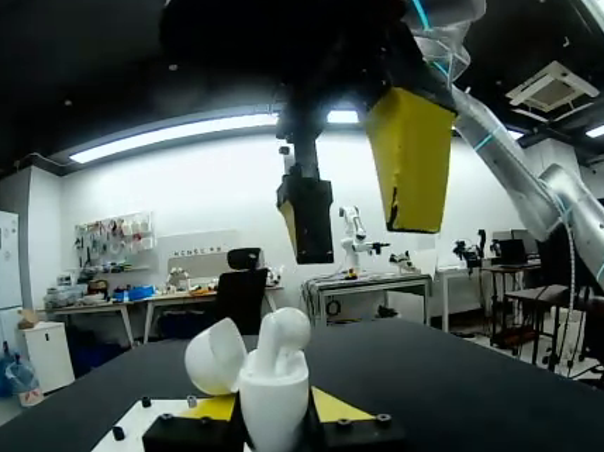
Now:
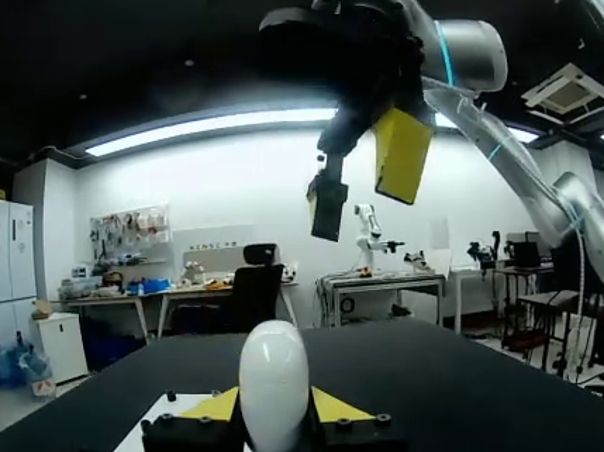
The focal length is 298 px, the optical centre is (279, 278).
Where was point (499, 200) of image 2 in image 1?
[484, 199]
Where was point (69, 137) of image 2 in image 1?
[54, 143]
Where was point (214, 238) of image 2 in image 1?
[199, 244]
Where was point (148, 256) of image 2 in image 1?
[133, 263]
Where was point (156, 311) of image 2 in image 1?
[142, 319]
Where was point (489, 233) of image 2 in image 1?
[475, 231]
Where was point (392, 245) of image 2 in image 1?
[377, 247]
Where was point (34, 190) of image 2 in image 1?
[19, 198]
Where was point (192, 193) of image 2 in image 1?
[175, 199]
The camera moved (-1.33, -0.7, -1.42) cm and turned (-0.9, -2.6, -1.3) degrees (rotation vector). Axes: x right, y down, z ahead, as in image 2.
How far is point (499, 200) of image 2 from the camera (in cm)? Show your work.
Same point in image 1: (484, 199)
Lens distortion: too large to triangulate
Depth ≈ 299.7 cm
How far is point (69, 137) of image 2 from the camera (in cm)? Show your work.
Same point in image 1: (54, 143)
Lens distortion: too large to triangulate
Depth ≈ 280.9 cm
